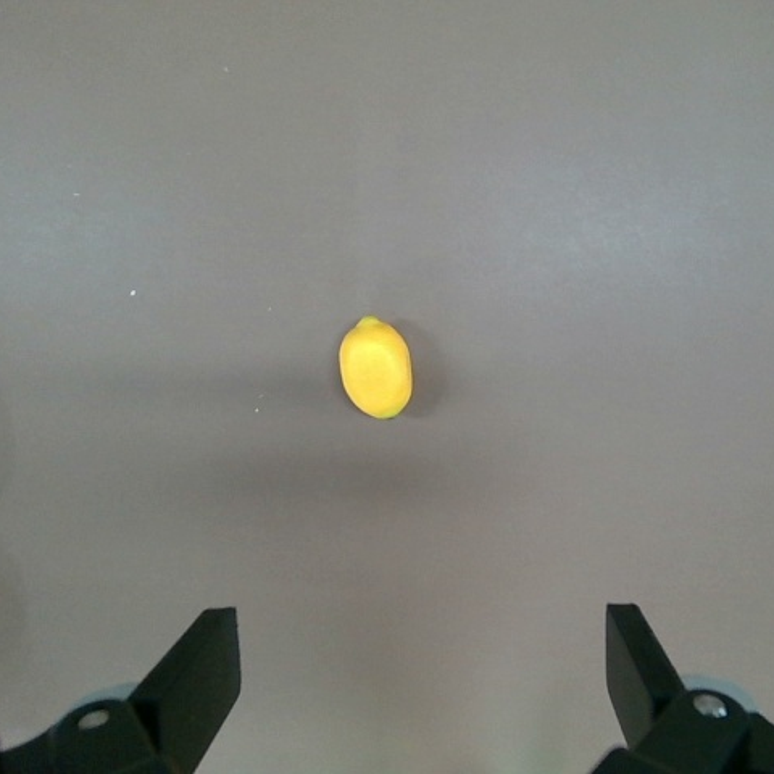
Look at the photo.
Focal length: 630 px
What's the biggest dimension of the lemon at pixel 374,353? Answer: 3.6 inches
To pick up the lemon at pixel 374,353, how wide is it across? Answer: 2.3 inches
The lemon at pixel 374,353 is how far from the camera? Answer: 21.1 inches
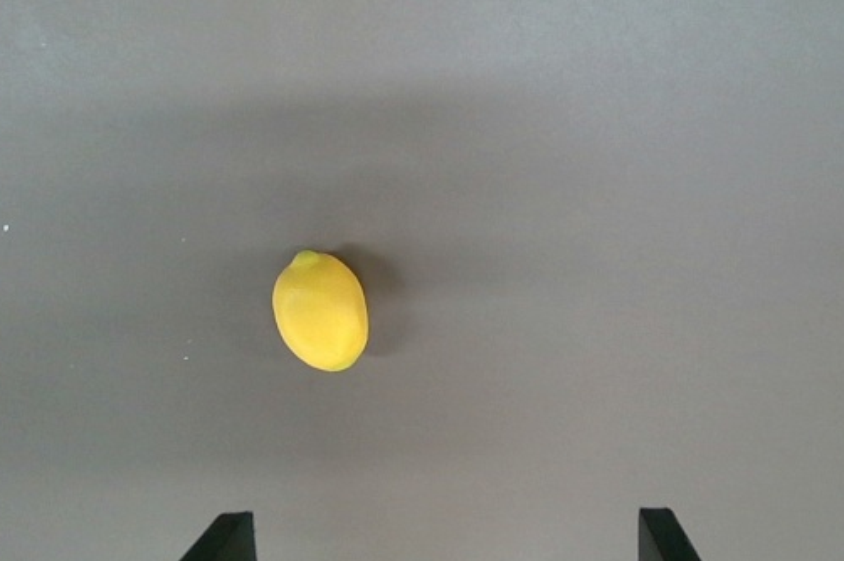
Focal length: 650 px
The lemon at pixel 320,303 is how far from the camera? Answer: 17.7 inches
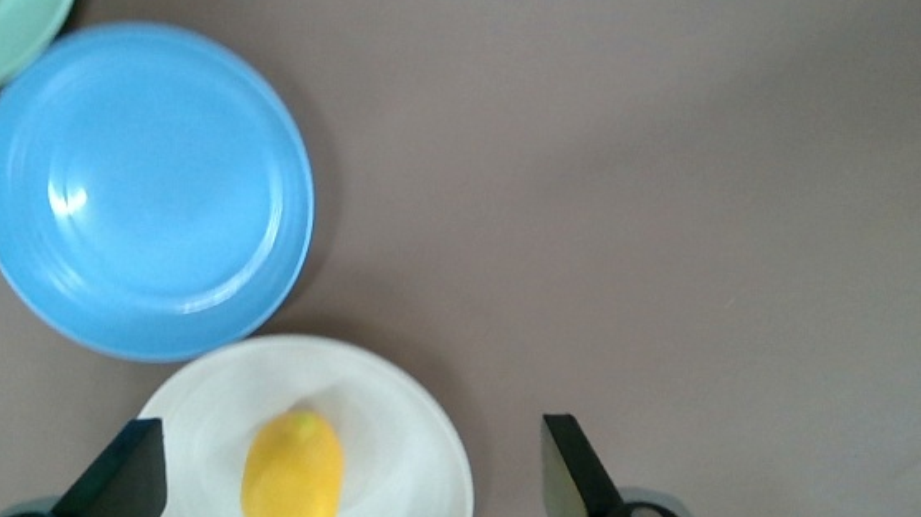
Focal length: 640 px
The lemon at pixel 295,464 is how far from the camera? Answer: 14.2 inches
